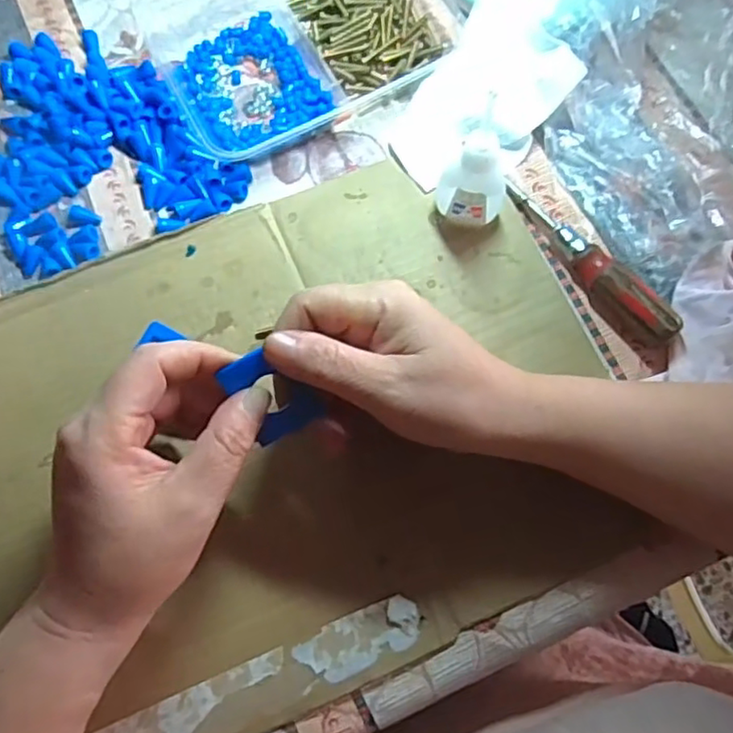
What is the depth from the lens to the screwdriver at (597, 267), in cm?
34.1
